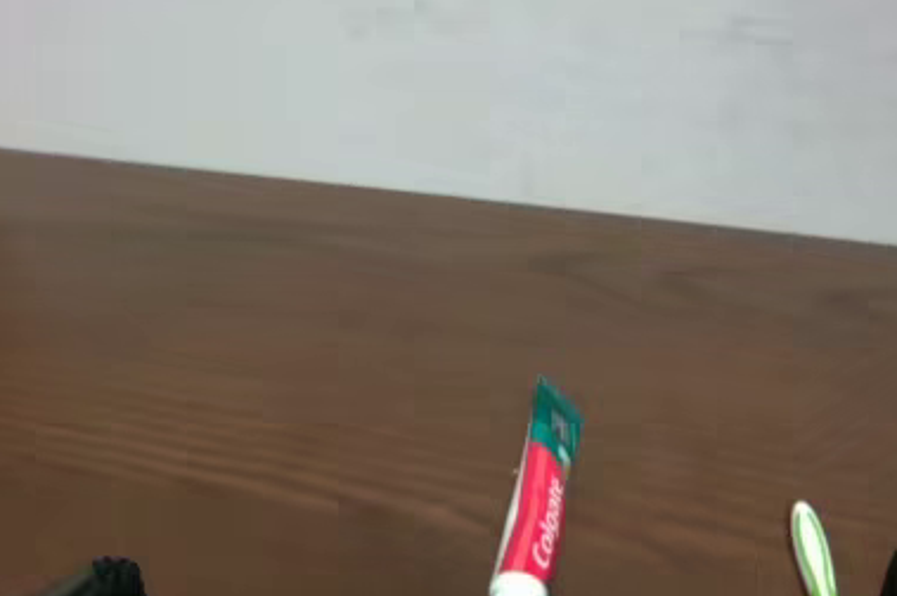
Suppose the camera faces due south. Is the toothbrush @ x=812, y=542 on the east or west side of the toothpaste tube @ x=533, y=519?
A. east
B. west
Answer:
B
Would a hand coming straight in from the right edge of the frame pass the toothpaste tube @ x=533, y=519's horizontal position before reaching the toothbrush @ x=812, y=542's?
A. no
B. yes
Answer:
A
